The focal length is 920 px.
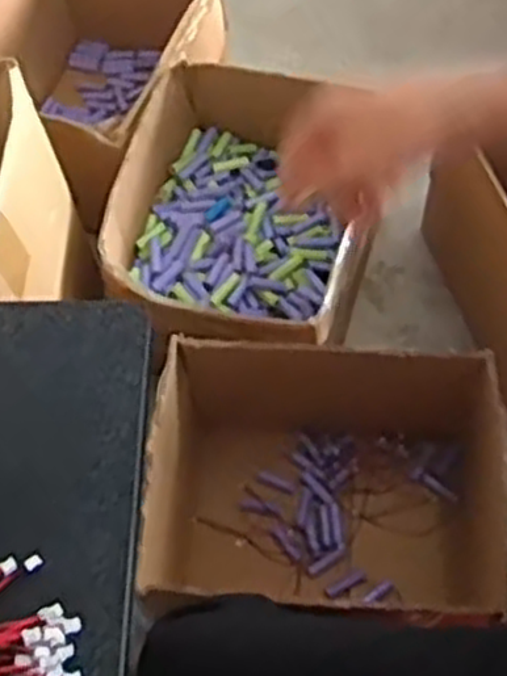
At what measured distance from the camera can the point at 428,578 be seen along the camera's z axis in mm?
1205

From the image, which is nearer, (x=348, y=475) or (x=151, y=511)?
(x=151, y=511)

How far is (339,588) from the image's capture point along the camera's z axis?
3.901 feet

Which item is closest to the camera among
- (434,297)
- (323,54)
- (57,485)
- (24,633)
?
(24,633)

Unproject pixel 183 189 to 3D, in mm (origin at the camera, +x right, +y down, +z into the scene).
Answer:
(-101, -213, 1316)

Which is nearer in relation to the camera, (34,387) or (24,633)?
(24,633)

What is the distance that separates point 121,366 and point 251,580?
0.754 meters

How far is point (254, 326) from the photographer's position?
42.44 inches

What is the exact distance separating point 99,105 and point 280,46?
0.352 meters

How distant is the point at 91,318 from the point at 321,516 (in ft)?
2.573

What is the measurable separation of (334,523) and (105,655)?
82.1 cm

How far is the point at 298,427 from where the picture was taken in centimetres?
125.1

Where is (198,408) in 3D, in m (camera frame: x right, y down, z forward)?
(-0.071, 0.092, 1.217)

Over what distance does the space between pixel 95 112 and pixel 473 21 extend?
713mm

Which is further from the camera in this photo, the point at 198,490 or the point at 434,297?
the point at 434,297

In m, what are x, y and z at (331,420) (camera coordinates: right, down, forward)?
(0.104, 0.109, 1.238)

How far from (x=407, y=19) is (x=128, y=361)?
1379 mm

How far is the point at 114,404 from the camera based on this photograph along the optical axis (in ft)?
1.527

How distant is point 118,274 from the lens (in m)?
1.096

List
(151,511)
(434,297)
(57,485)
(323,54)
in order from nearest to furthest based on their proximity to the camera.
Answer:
(57,485)
(151,511)
(434,297)
(323,54)

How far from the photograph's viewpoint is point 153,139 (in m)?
1.208

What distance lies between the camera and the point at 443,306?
1.360m

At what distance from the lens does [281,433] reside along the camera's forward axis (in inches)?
49.40
